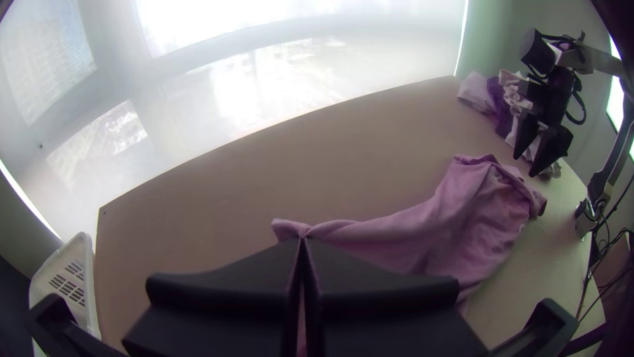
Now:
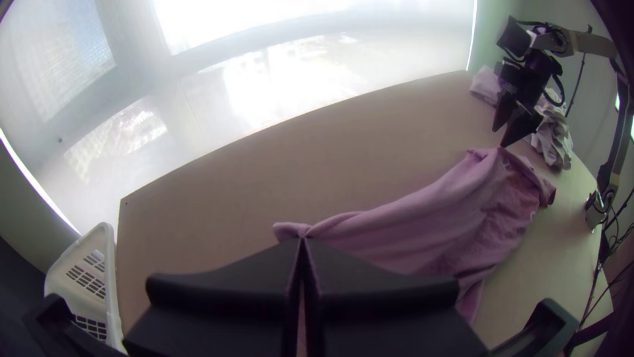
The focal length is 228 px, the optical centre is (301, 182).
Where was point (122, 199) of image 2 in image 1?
[101, 209]
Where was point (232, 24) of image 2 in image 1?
[218, 25]
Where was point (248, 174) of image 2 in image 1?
[231, 182]
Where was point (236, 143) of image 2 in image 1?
[220, 148]
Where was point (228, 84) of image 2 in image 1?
[212, 87]
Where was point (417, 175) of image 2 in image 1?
[405, 184]
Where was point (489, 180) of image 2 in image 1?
[480, 188]
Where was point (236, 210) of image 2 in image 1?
[219, 220]
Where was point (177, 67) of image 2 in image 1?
[161, 69]
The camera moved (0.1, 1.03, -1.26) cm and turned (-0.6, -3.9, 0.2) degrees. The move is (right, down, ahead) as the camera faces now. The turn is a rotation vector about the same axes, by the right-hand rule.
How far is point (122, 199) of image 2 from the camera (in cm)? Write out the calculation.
Same point in image 1: (101, 209)
Lens distortion: too large to triangulate
Depth ≈ 40.8 cm
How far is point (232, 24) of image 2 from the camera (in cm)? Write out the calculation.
Same point in image 1: (218, 25)
Lens distortion: too large to triangulate
Depth ≈ 41.6 cm
